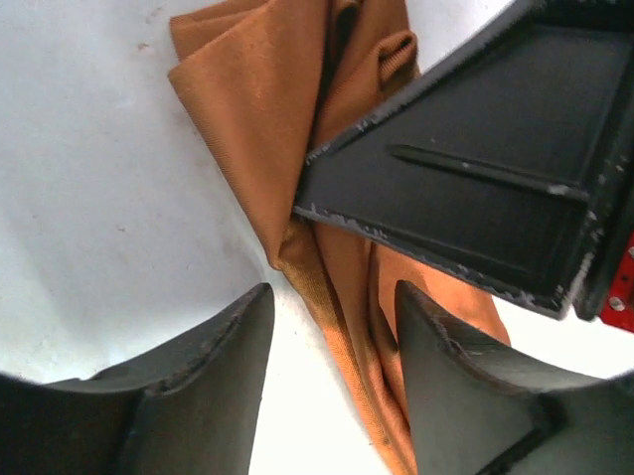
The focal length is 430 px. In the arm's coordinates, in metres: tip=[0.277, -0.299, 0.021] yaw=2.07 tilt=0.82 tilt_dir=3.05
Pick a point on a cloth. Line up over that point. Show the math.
Cloth: at (292, 64)
Where the gripper would land: (320, 287)
Error right in the image ≈ -0.015 m
Error up in the image ≈ 0.072 m
Image right, in the arm's axes = (cos(yaw), sin(yaw)) = (cos(2.07), sin(2.07)) = (-0.479, 0.878)
Image up, in the arm's axes = (-sin(yaw), cos(yaw)) = (-0.878, -0.479)
Move = error right · image right + error up · image up = -0.015 · (-0.479, 0.878) + 0.072 · (-0.878, -0.479) = (-0.056, -0.048) m
Target = tip + move = (0.277, -0.299) + (-0.056, -0.048) = (0.221, -0.347) m
Length of the move = √((-0.056)² + (-0.048)²) = 0.074 m
Lined up already (within 0.02 m)? 0.074 ≥ 0.02, so no
